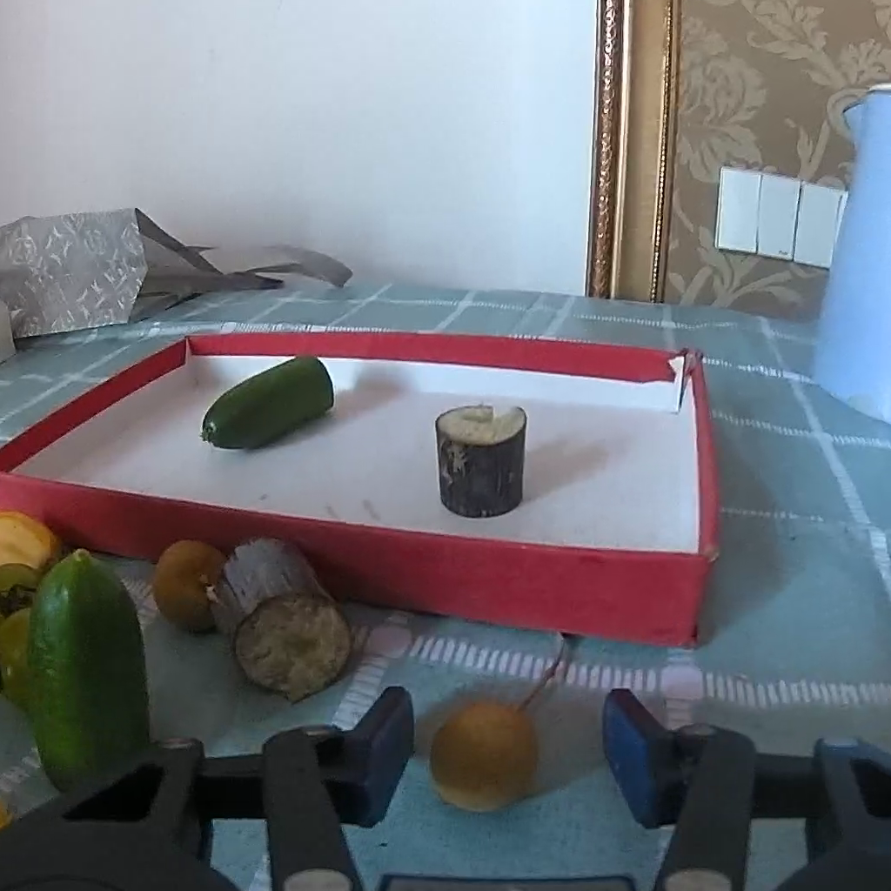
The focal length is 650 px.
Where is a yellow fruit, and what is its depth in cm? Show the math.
Position in the image: (485, 744)
Opposite edges: (430, 756), (537, 756)
Span in the image = 537 − 430 = 107 px
True span ≈ 2.5 cm
Distance = focal length × true span ÷ span in the image = 650 × 2.5 ÷ 107 = 15.2 cm
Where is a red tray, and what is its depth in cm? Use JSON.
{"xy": [529, 559], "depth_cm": 18.2}
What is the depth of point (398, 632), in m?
0.203
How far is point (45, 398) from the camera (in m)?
0.392
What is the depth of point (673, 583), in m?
0.179
